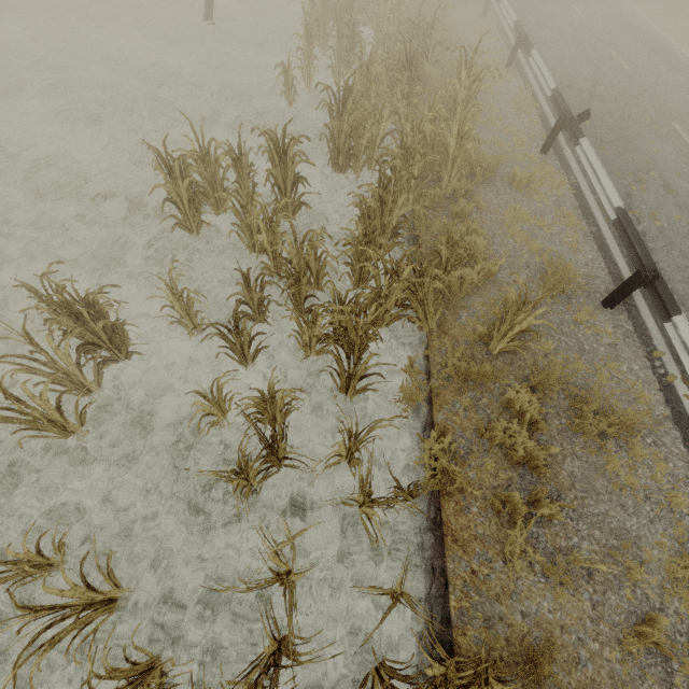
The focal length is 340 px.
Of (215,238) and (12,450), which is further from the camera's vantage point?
(215,238)

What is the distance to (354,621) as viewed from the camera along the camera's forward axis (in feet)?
13.1

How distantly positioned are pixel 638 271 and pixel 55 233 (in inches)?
411

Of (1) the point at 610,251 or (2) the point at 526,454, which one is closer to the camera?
(2) the point at 526,454

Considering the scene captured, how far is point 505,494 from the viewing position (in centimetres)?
427

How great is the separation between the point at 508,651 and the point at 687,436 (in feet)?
13.0

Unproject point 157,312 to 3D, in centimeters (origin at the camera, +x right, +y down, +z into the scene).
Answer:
(-321, -55, 591)

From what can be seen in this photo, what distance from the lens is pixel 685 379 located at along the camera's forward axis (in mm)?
5375

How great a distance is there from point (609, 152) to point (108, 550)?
1300cm

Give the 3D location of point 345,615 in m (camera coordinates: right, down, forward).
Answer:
(0.01, 3.16, 4.02)

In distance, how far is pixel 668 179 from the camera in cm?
827

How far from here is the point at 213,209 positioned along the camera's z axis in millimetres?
6723

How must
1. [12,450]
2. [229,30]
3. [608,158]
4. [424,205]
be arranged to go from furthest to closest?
1. [229,30]
2. [608,158]
3. [424,205]
4. [12,450]

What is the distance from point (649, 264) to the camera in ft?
18.8

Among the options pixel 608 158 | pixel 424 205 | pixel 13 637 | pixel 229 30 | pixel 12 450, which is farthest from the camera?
pixel 229 30

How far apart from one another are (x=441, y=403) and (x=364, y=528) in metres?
2.04

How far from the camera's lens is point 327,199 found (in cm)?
774

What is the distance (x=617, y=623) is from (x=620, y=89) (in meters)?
14.3

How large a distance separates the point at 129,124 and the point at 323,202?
560 centimetres

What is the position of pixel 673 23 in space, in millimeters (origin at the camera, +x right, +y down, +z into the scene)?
(15253, -14903, 15977)

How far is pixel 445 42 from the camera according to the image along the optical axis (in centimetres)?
1187

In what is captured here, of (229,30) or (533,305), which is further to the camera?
(229,30)

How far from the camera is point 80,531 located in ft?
13.9
